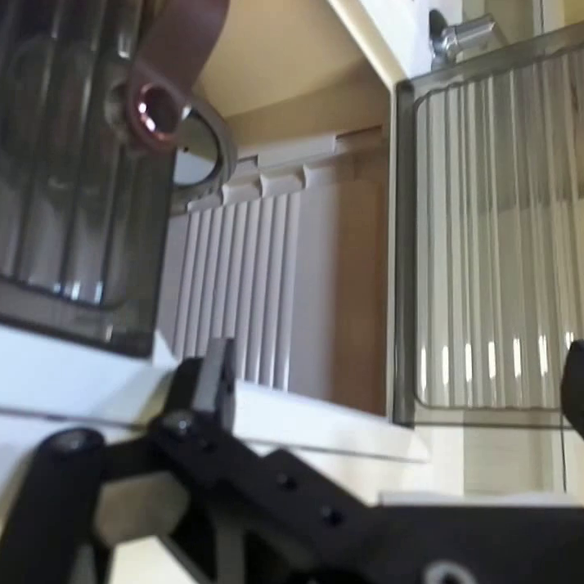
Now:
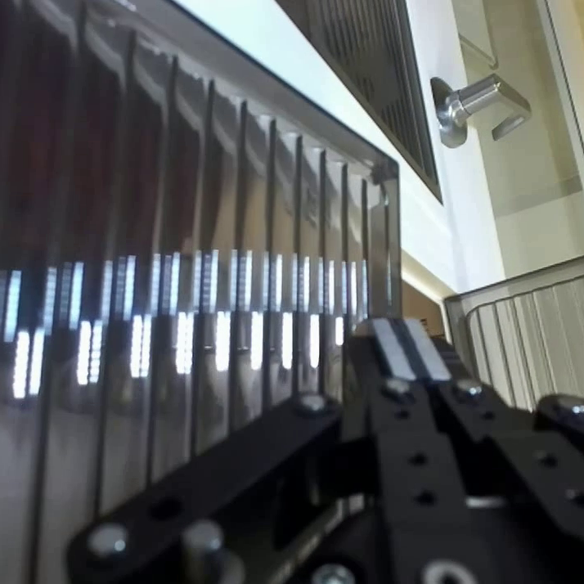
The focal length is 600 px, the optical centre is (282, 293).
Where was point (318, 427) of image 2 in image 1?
on the gripper
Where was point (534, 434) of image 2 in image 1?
on the gripper
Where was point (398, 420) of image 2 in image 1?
on the gripper
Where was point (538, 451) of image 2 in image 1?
on the gripper
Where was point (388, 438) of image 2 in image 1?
on the gripper
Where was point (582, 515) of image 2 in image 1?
on the gripper
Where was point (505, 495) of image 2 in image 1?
on the gripper
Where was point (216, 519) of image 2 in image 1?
on the gripper
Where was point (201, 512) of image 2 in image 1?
on the gripper
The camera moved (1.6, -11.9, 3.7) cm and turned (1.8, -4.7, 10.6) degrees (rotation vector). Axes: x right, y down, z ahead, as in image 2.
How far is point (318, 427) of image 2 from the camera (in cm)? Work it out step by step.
Match in image 1: it moves with the camera, so can't triangulate
Depth ≈ 11.3 cm
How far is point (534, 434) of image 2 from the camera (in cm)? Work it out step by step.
Match in image 1: it moves with the camera, so can't triangulate
Depth ≈ 10.6 cm
